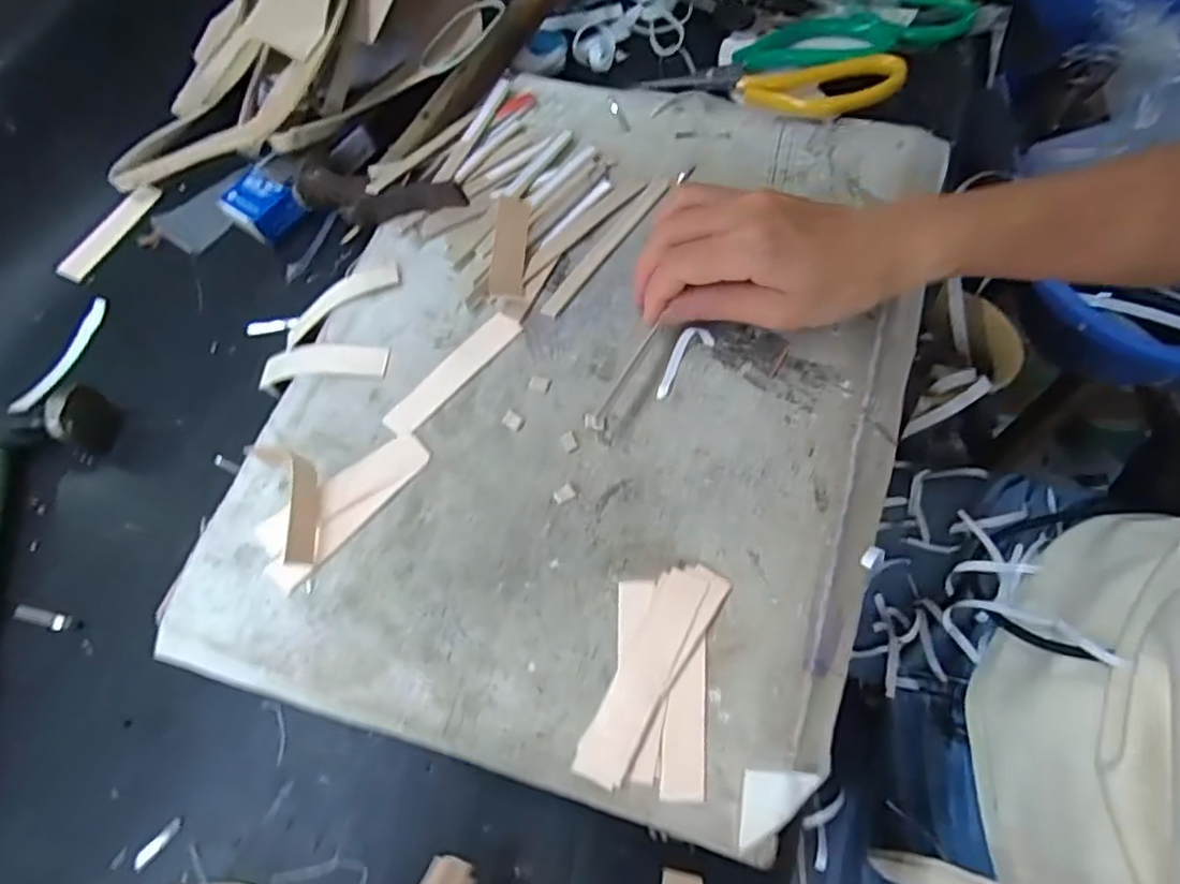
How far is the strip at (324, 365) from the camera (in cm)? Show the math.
Opposite edges: (261, 374), (389, 353)
True size ≈ 7.4 cm
Size in the image = √((389 − 261)² + (374 − 353)²) = 130 px
Focal length ≈ 650 px
Distance from the camera = focal length × true size / size in the image = 650 × 7.4 / 130 = 37.0 cm
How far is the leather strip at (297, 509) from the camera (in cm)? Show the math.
Opposite edges: (273, 445), (310, 565)
True size ≈ 6.2 cm
Size in the image = √((310 − 273)² + (565 − 445)²) = 126 px
Distance from the camera = focal length × true size / size in the image = 650 × 6.2 / 126 = 32.0 cm
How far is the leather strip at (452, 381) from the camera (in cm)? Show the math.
Opposite edges: (390, 431), (513, 317)
True size ≈ 9.1 cm
Size in the image = √((513 − 390)² + (431 − 317)²) = 168 px
Distance from the camera = focal length × true size / size in the image = 650 × 9.1 / 168 = 35.2 cm
